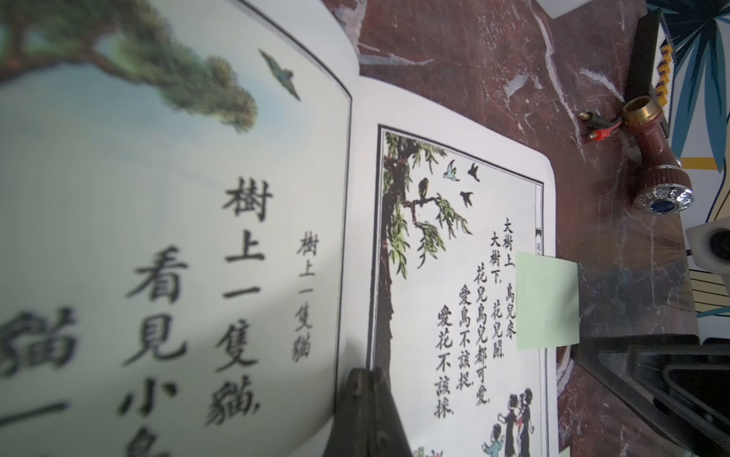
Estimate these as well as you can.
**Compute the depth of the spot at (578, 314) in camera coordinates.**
19.3 centimeters

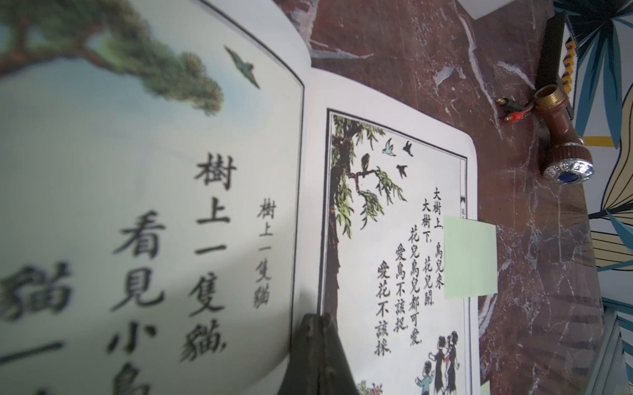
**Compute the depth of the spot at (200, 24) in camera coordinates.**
6.4 centimeters

